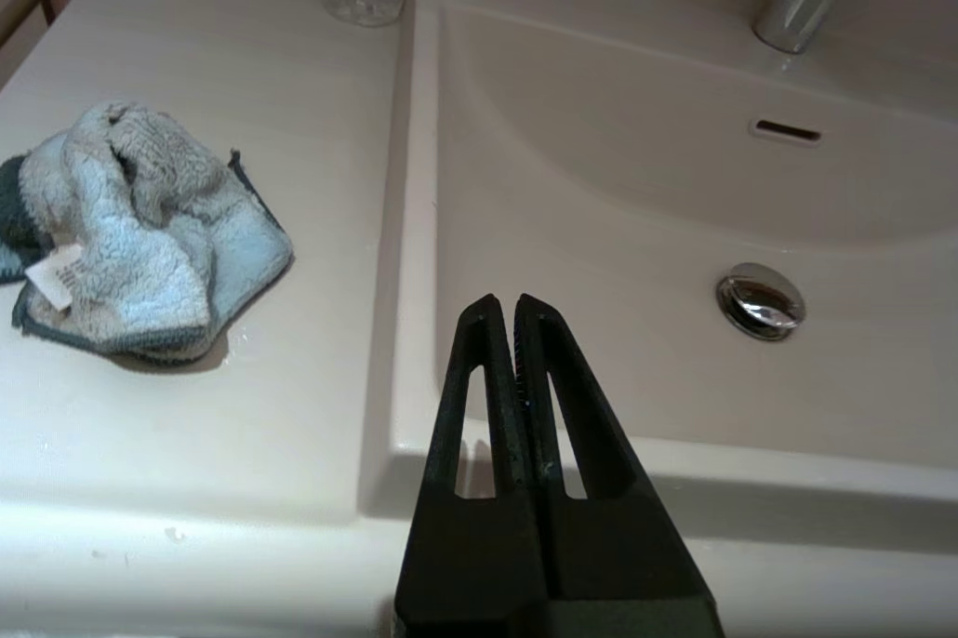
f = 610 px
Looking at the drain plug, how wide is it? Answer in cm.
6.3 centimeters
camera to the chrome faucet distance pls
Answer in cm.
48.4 centimeters
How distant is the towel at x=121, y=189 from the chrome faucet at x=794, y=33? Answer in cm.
51.1 centimeters
